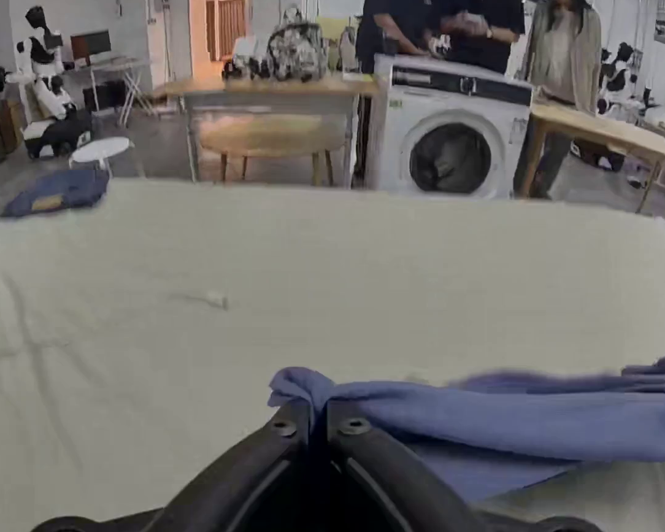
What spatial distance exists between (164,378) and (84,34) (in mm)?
5377

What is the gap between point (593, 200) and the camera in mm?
2622

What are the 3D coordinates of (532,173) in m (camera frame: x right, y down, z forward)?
(0.902, -0.401, 1.377)

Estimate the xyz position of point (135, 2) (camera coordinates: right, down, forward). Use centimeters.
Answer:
(-302.7, -412.1, 382.0)

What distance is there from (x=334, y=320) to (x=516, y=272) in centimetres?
35.9

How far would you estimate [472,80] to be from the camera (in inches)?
43.27

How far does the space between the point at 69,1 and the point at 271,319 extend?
5.812m

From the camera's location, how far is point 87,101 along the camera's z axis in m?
3.837

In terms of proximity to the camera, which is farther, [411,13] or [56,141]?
[56,141]

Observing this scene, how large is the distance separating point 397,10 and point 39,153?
333.8cm

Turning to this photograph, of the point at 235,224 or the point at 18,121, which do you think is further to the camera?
the point at 18,121

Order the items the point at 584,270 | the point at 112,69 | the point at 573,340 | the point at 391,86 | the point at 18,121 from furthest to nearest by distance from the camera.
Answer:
the point at 112,69
the point at 18,121
the point at 391,86
the point at 584,270
the point at 573,340

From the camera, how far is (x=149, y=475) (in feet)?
0.882

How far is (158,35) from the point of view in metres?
4.415

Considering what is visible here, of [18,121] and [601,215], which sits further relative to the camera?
[18,121]

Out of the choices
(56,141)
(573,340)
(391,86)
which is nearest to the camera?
(573,340)

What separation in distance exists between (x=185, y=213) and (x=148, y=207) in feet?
0.325

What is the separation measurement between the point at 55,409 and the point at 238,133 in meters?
1.581

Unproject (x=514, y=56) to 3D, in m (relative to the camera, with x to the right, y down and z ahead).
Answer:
(1.079, -1.193, 1.618)

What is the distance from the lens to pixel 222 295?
0.489 metres

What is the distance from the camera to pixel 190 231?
620 mm

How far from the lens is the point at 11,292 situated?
16.38 inches

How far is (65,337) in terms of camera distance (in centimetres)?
37.7
